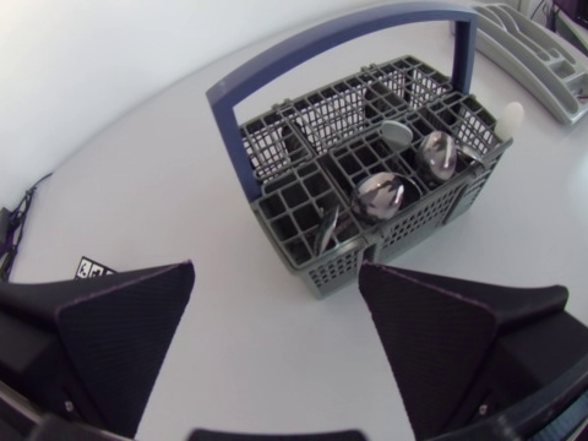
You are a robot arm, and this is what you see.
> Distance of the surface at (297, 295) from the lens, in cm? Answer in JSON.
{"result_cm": 28.2}
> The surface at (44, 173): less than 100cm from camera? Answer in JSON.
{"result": true}
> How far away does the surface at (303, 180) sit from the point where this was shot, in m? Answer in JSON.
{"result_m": 0.195}
